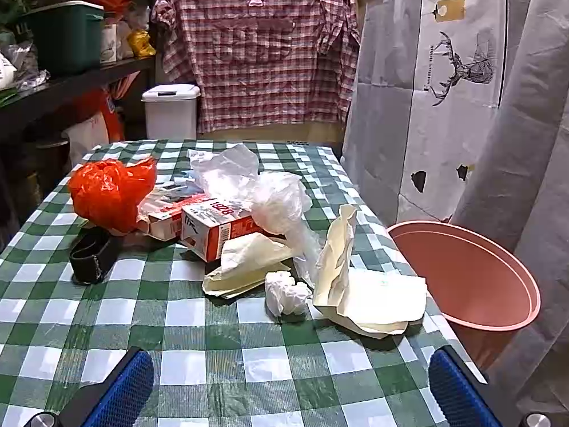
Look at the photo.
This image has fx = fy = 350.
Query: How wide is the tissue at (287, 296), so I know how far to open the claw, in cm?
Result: Roughly 4 cm.
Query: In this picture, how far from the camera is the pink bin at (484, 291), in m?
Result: Roughly 0.52 m.
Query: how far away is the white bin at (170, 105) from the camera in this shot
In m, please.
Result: Roughly 1.09 m.
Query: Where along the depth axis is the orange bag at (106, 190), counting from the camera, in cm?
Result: Roughly 30 cm.
